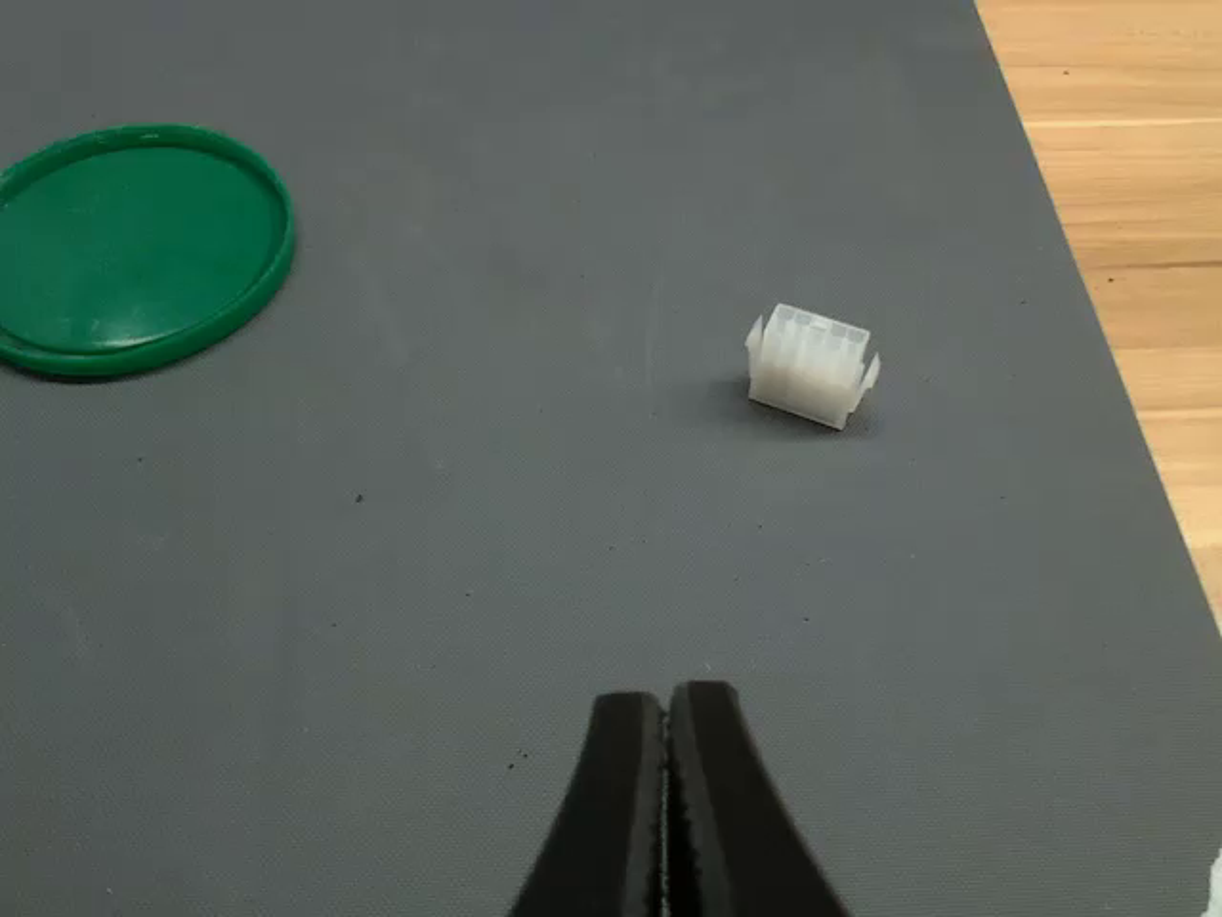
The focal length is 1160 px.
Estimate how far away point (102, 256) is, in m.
0.305
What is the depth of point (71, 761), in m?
0.230
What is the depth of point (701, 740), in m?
0.152
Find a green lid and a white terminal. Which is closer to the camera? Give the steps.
Green lid: at (134, 247), depth ≈ 30.7 cm
White terminal: at (812, 369), depth ≈ 27.0 cm
Compare the depths: 27.0 < 30.7
Closer to the camera: white terminal
